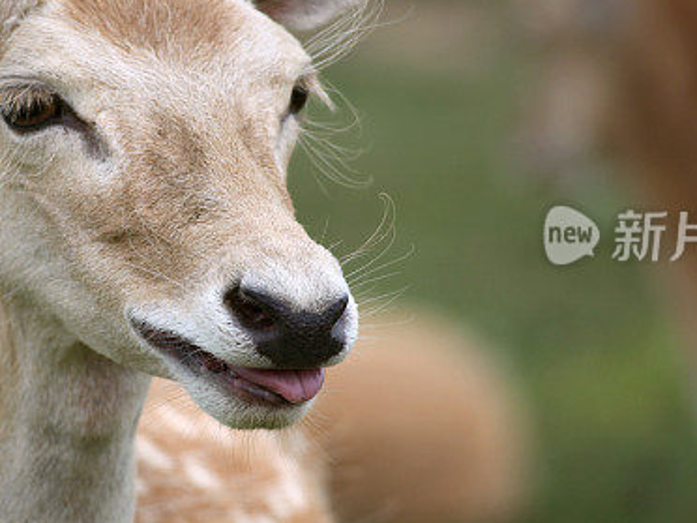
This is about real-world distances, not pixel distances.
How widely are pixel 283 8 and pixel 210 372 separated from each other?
1.34 meters

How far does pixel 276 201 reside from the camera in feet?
14.6

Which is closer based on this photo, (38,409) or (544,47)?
(38,409)

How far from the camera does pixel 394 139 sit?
19.7m

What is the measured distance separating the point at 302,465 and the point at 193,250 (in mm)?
2889

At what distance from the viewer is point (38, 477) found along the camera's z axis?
4.79 meters

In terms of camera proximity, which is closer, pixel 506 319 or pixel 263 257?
pixel 263 257

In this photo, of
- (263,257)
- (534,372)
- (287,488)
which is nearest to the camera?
(263,257)

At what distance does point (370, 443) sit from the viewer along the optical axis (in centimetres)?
1218

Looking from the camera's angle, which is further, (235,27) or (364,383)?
(364,383)

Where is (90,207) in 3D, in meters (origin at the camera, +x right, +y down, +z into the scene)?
(-0.31, -0.07, 4.53)

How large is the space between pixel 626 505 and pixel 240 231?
303 inches

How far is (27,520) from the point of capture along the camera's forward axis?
4791mm

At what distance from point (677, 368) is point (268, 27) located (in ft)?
31.0

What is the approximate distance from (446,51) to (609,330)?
799 cm

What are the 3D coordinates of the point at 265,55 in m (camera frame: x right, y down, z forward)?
(-0.11, -0.26, 4.76)

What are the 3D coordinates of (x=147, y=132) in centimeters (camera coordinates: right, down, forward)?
(-24, -16, 452)

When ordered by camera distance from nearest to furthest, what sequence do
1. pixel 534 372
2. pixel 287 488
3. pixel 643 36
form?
pixel 287 488
pixel 643 36
pixel 534 372

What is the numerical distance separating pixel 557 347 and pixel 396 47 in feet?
27.6

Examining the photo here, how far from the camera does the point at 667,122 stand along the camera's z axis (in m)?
10.9

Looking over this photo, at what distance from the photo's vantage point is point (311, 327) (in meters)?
4.13

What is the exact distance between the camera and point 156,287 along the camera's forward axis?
14.3 feet

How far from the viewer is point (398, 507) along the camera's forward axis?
11.7 m
